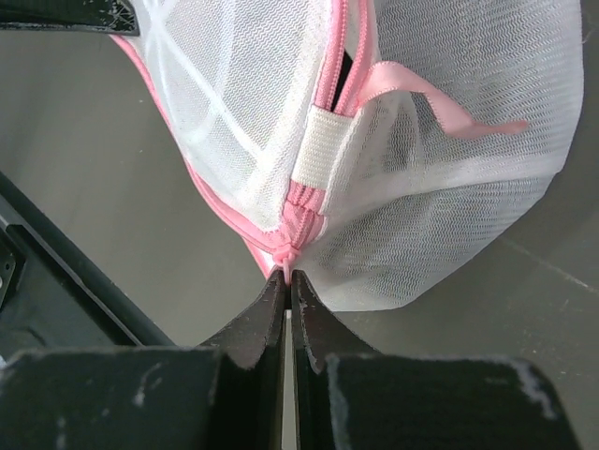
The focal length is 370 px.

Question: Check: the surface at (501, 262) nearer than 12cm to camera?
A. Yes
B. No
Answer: B

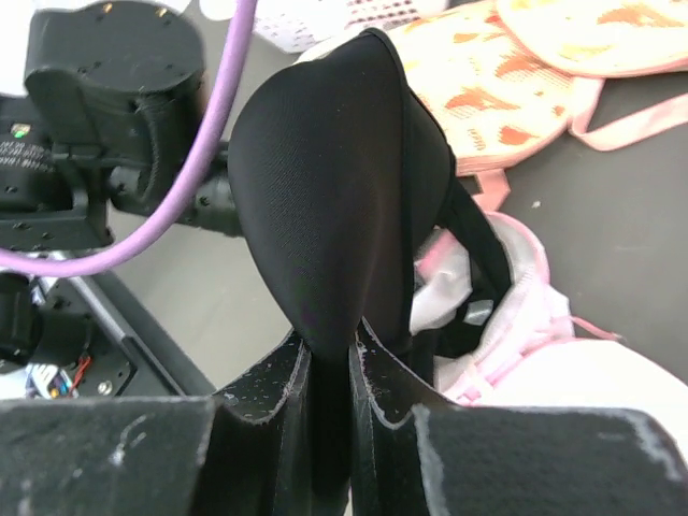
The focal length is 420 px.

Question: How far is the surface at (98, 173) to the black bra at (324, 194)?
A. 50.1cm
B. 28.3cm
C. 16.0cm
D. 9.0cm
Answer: C

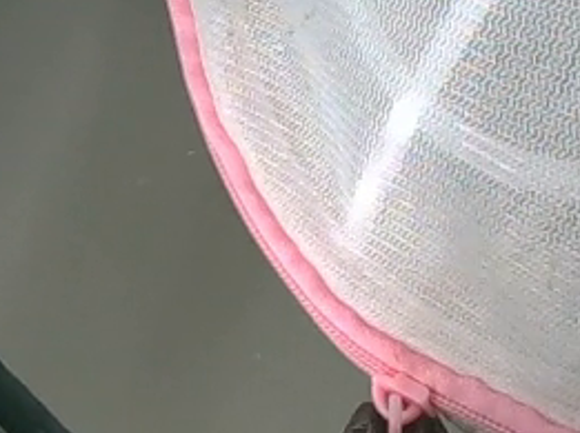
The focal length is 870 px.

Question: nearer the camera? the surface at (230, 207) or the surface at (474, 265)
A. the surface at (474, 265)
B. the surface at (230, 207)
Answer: A

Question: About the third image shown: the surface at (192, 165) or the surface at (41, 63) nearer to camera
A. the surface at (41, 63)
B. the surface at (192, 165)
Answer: B

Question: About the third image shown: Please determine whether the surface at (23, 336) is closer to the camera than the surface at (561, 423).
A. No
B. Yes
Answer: A

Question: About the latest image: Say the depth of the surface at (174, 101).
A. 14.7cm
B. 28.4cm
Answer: B

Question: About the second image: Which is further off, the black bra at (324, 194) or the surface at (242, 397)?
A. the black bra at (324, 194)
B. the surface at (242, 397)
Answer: A

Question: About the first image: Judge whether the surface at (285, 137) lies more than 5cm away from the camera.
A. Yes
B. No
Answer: A

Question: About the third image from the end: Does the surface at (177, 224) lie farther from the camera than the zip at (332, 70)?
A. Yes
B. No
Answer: A

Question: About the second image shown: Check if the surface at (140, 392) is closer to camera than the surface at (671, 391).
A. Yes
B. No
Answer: B

